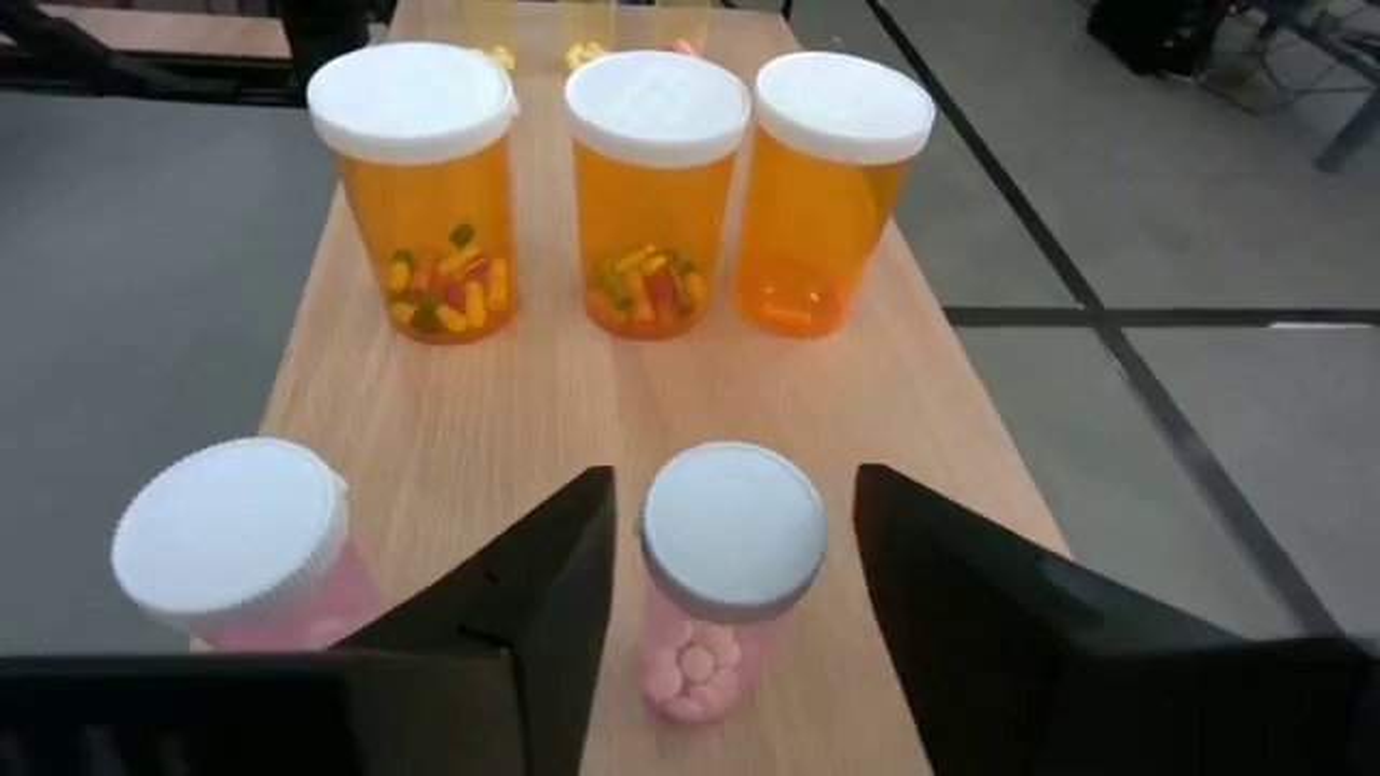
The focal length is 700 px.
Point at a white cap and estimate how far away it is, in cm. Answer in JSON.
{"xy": [658, 106], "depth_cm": 17.0}
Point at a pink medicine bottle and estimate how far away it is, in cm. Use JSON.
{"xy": [238, 561], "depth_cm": 9.0}
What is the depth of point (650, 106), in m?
0.169
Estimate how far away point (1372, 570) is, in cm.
126.2
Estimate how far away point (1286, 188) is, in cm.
220.3
